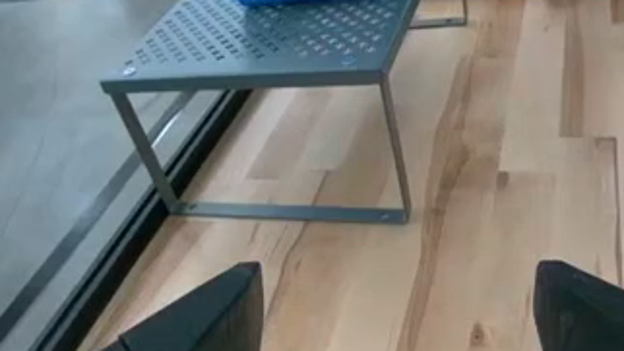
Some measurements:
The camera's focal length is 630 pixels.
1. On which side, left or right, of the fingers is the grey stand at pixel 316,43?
left
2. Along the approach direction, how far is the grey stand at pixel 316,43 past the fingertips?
33.4 centimeters
